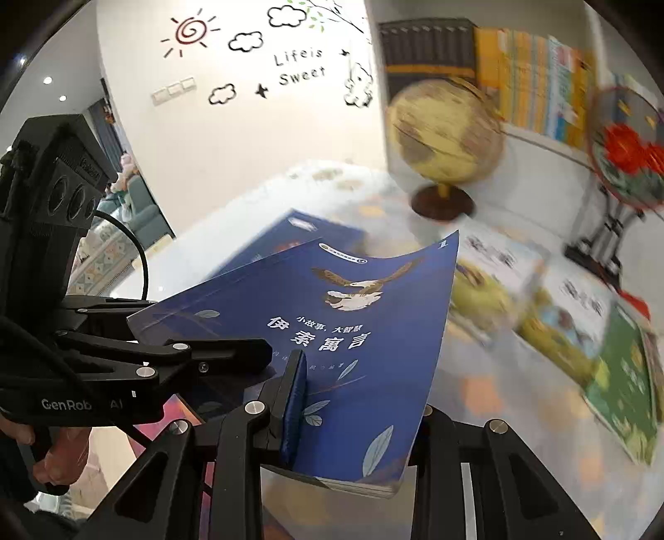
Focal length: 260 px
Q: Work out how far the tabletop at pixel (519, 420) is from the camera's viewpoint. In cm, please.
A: 18.9 centimeters
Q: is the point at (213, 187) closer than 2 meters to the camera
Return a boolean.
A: True
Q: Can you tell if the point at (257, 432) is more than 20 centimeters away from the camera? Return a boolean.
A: False
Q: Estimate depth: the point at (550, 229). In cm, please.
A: 38.1 centimeters
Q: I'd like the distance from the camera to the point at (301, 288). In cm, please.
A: 18.2 centimeters
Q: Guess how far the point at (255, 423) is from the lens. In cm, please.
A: 6.9 centimeters
